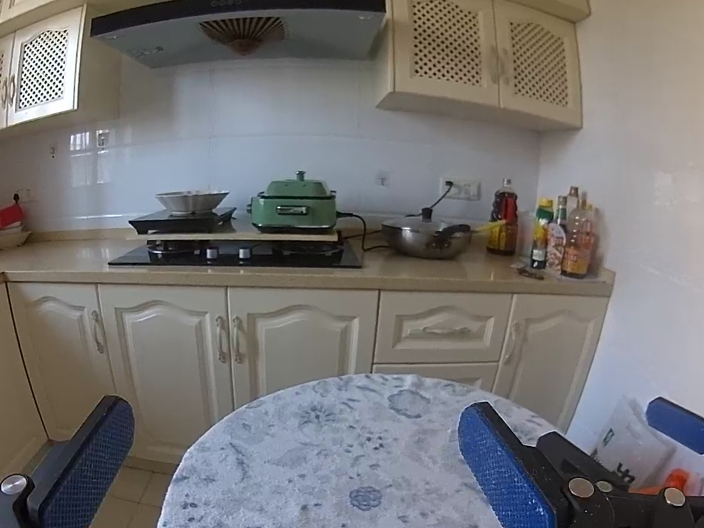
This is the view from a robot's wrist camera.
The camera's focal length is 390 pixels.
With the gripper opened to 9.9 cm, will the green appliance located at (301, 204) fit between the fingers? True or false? False.
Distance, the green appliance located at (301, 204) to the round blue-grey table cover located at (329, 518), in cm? roughly 80.4 cm
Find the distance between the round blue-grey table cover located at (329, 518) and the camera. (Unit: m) Somewhere near 0.366 m.
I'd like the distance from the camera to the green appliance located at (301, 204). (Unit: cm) 101.8 cm from the camera.
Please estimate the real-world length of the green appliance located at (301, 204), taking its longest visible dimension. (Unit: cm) Roughly 23.0 cm.
